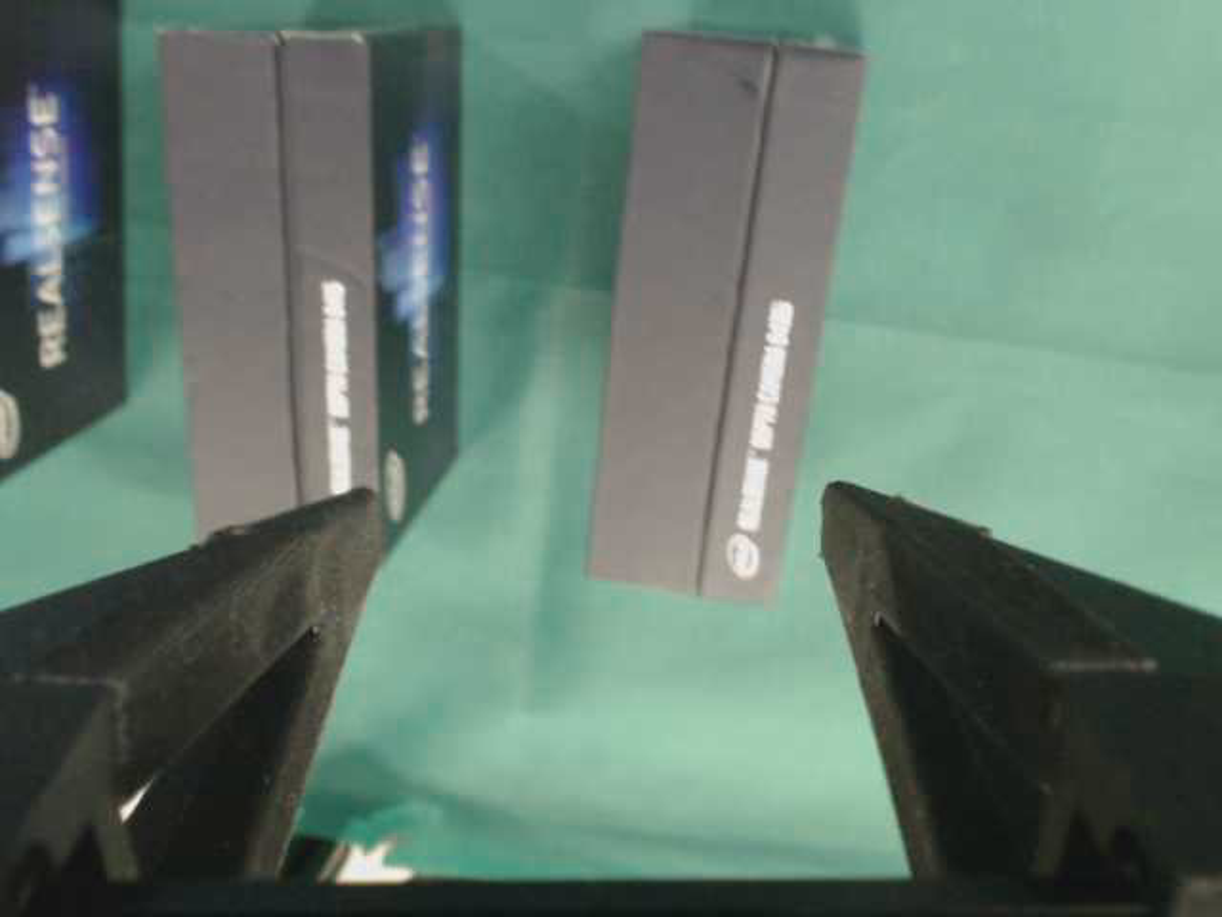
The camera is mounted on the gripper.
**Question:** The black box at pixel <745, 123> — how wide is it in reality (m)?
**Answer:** 0.051m wide.

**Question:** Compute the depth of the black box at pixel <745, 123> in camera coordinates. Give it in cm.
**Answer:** It's roughly 28.8cm from the lens.

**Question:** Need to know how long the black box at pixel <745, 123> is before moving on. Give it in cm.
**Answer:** Somewhere around 13.9cm.

